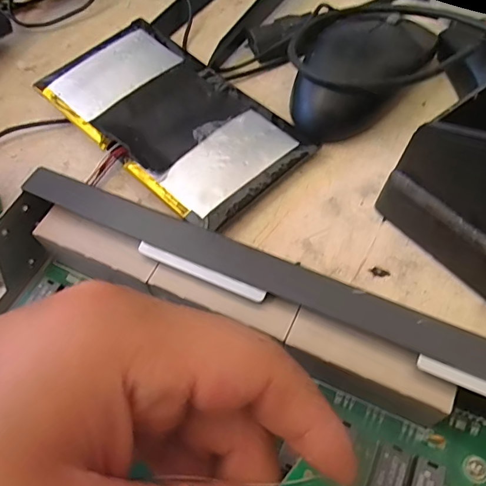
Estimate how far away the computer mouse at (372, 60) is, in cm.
26.1
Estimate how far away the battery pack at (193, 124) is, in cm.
25.8
